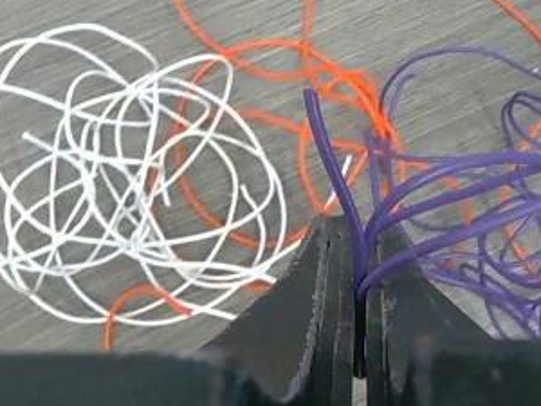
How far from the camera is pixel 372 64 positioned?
324 millimetres

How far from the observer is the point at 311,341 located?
0.278 feet

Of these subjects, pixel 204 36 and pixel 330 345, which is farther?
pixel 204 36

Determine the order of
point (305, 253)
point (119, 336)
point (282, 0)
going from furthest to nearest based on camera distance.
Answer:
point (282, 0) > point (119, 336) > point (305, 253)

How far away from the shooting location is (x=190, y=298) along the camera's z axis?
31.1cm

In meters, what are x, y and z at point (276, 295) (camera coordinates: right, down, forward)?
(0.001, 0.013, 0.102)

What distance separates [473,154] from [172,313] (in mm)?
145

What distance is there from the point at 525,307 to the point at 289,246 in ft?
0.338

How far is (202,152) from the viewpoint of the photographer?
321mm

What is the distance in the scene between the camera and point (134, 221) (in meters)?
0.317

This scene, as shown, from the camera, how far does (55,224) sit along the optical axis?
318 mm

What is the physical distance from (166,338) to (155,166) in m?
0.073

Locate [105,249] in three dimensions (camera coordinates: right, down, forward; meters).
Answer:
(-0.069, 0.019, 0.316)

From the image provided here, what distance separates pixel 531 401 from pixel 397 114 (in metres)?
0.296

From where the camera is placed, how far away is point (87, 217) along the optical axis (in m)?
0.318

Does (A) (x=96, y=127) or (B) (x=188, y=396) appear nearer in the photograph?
(B) (x=188, y=396)

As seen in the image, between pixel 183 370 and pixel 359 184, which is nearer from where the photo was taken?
pixel 183 370

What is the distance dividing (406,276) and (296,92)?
22.5 centimetres

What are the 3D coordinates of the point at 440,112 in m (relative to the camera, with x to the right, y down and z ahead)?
(0.079, -0.042, 0.320)

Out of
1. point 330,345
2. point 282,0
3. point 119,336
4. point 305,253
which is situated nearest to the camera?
point 330,345

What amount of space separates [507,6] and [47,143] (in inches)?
8.72

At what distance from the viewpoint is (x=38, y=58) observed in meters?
0.330

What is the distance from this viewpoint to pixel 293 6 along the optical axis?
33.0 centimetres
